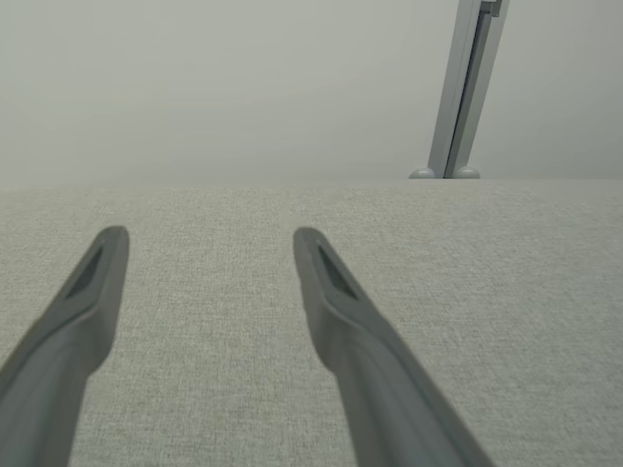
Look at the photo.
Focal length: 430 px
Compare the depth of the surface at column 141, row 202 and the surface at column 213, row 106; which is closer to the camera?
(1) the surface at column 141, row 202
(2) the surface at column 213, row 106
Answer:
1
Tell me by how much the surface at column 562, row 56 is farther from the camera than the surface at column 202, row 456.
(1) 22 centimetres
(2) 47 centimetres
Answer:
2
What's the range from the camera to the surface at column 480, row 266?
(1) 15 centimetres
(2) 31 centimetres
Answer:
2
Estimate the distance that separates the surface at column 213, row 106 and the surface at column 562, row 56.
(1) 50 centimetres
(2) 26 centimetres
Answer:
1
Tell me the distance from the viewpoint to the surface at column 84, row 140.
(1) 66 centimetres
(2) 21 centimetres
(3) 37 centimetres
(4) 11 centimetres
Answer:
1
distance camera the surface at column 538, row 27
(1) 31 centimetres
(2) 44 centimetres
(3) 63 centimetres
Answer:
3
How far are the surface at column 84, row 140 and the surface at column 141, row 202 from each other?
(1) 37 centimetres
(2) 18 centimetres
Answer:
1
